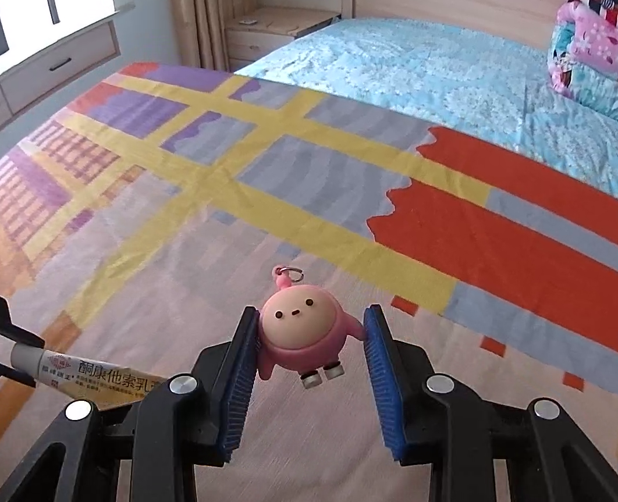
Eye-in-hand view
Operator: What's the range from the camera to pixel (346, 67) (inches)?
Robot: I'd estimate 39 inches.
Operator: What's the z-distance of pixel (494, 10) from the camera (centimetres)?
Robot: I'd estimate 118 centimetres.
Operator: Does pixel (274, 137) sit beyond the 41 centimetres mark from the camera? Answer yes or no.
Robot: no
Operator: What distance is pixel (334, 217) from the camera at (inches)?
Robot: It's 8 inches away.
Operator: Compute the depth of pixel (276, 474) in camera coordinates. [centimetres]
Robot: Around 13 centimetres.
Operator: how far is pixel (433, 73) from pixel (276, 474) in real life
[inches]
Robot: Close to 44 inches.
